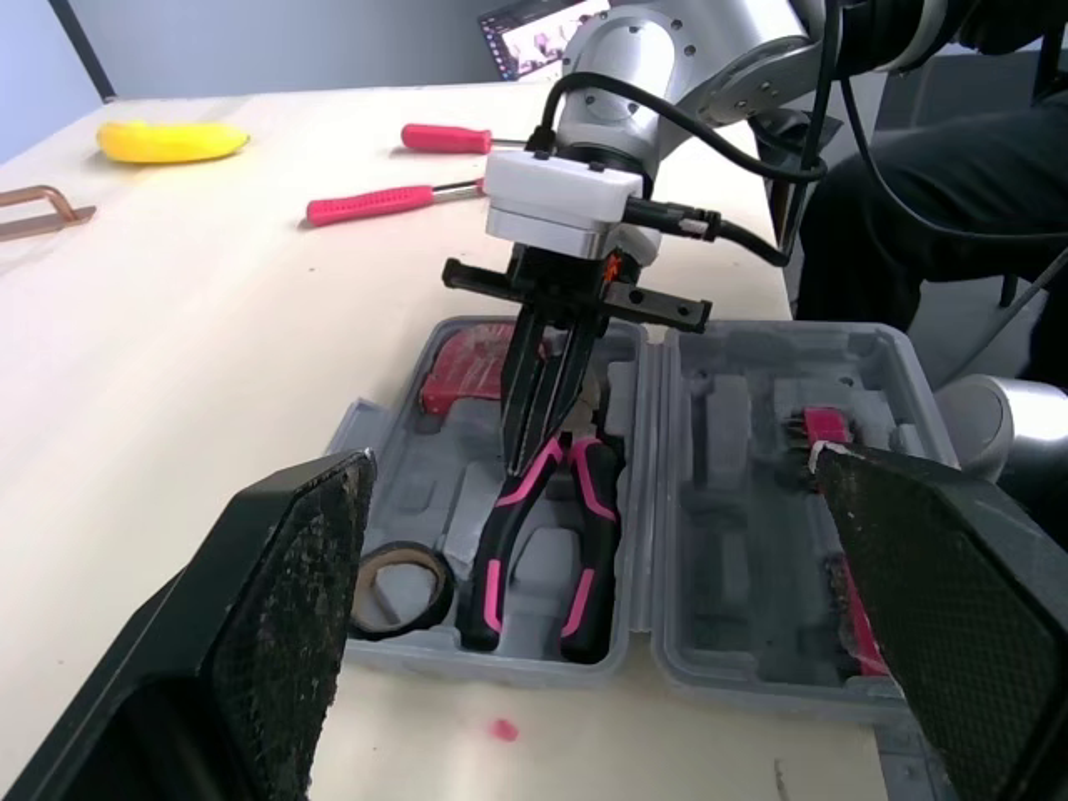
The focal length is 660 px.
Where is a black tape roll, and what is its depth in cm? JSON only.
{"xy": [403, 551], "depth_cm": 26.4}
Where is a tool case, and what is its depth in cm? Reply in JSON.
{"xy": [728, 543], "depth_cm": 25.6}
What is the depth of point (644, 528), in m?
0.26
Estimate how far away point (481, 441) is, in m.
0.31
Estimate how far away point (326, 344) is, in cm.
39.4
